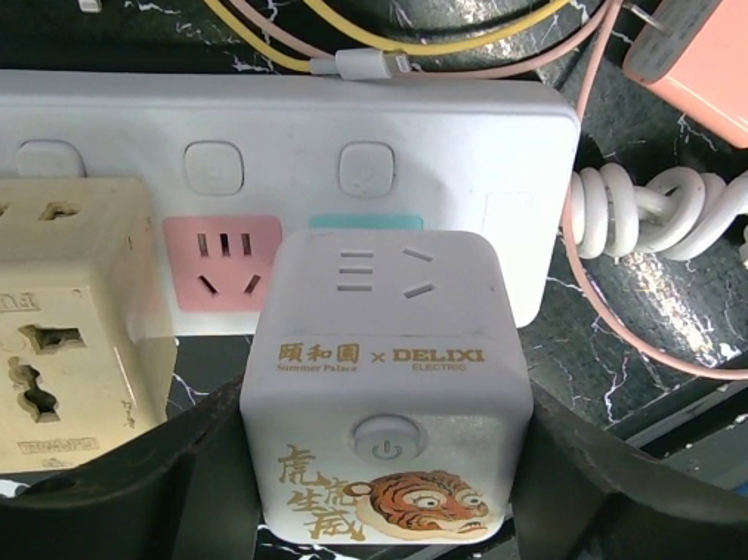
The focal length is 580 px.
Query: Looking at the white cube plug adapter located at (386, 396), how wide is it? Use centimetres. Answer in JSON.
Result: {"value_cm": 5.3}
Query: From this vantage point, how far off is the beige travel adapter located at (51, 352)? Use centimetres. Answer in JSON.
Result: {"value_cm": 12.9}
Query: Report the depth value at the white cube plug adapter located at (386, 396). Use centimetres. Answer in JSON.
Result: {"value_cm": 10.5}
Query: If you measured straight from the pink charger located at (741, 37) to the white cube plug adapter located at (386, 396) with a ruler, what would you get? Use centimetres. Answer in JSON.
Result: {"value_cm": 13.9}
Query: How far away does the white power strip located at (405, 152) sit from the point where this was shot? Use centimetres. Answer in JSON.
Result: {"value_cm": 16.0}
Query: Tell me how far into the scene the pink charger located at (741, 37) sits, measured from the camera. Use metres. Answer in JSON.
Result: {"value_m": 0.155}
